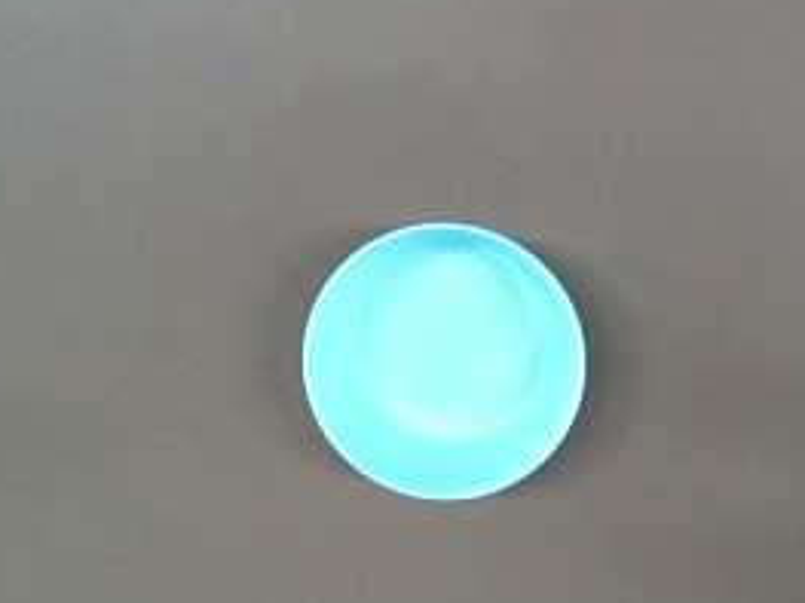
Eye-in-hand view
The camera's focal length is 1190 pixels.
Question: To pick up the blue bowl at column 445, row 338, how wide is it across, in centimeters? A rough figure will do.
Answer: 12 cm

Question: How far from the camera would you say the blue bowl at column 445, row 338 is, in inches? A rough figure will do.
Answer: 21 in

